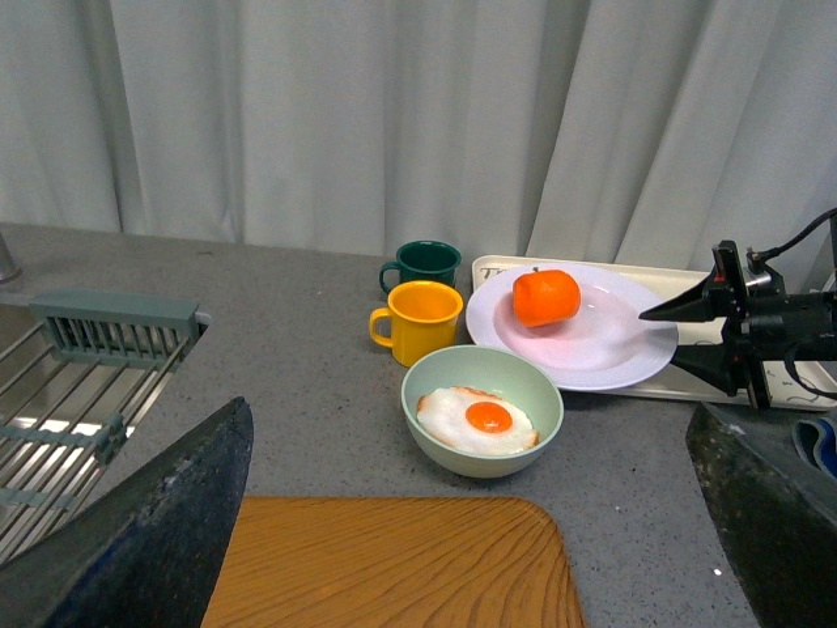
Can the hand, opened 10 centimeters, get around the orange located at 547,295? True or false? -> true
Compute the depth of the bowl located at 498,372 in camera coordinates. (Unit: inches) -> around 19.3 inches
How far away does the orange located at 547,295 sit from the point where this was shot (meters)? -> around 0.563 meters
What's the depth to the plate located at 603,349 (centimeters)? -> around 59.3 centimeters
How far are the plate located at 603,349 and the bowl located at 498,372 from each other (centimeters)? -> around 17.0 centimeters
